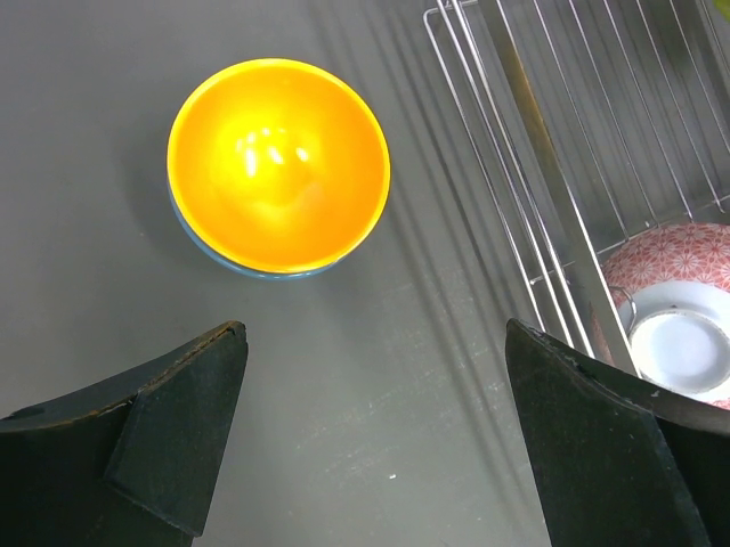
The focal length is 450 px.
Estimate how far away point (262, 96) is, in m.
0.241
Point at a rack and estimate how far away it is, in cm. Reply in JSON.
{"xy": [591, 103], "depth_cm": 34.8}
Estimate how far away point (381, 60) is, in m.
0.308
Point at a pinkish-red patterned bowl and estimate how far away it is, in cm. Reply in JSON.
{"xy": [678, 251], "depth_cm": 24.3}
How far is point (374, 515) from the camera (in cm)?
28.6
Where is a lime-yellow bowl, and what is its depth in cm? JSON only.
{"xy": [280, 162], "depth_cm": 26.8}
